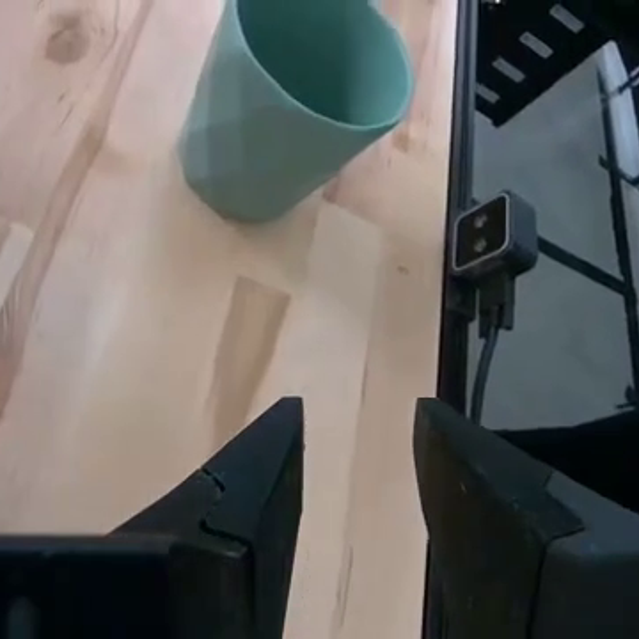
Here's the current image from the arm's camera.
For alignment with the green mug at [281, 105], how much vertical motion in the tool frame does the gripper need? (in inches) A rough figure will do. up 2 in
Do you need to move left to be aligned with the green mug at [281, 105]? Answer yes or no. yes
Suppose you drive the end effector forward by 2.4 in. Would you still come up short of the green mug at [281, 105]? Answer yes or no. yes
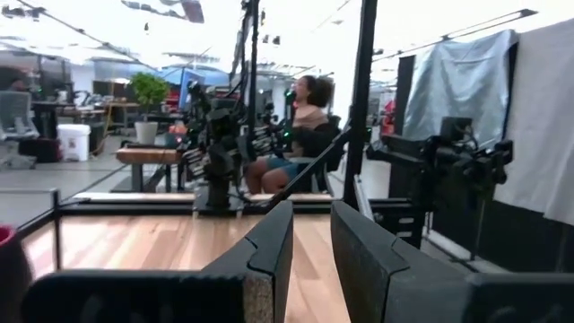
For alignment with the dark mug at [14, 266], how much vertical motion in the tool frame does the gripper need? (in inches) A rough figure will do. down 4 in
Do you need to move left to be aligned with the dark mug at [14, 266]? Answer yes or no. yes
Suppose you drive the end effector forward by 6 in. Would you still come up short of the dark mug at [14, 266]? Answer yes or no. no
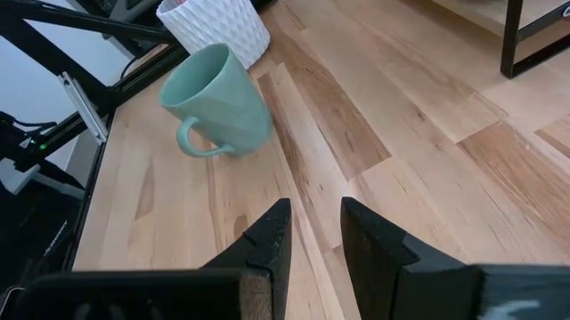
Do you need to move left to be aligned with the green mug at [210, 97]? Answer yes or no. yes
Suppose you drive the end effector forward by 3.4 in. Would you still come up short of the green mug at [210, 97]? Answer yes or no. yes
